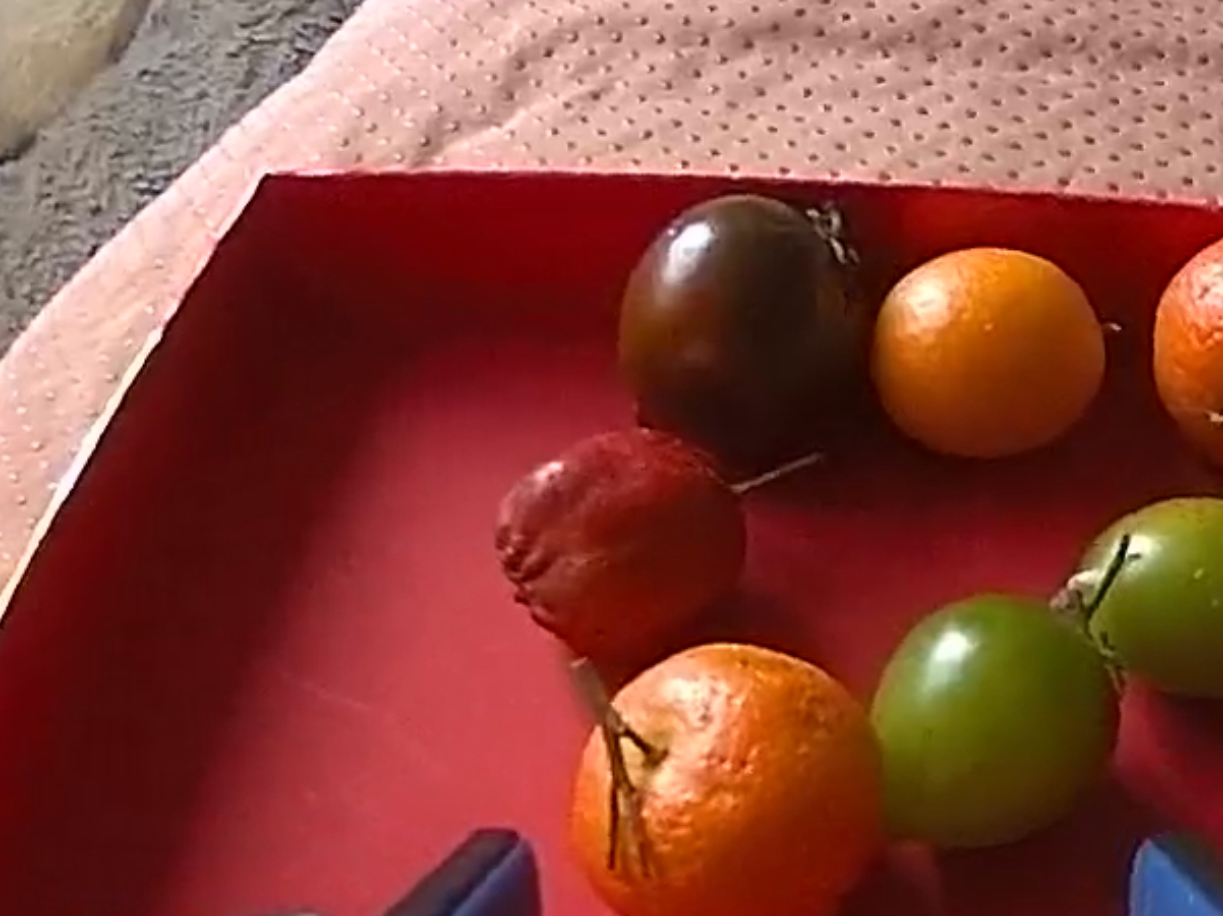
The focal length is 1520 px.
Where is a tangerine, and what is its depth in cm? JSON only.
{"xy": [727, 788], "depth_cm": 16.9}
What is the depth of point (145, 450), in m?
0.220
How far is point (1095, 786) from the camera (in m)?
0.205
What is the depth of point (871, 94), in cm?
31.1
